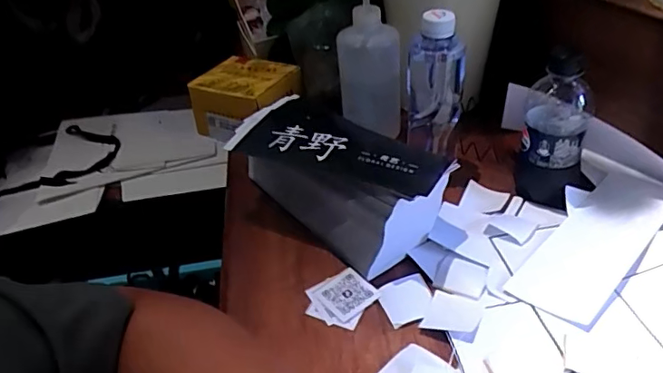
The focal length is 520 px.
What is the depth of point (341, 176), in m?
0.462
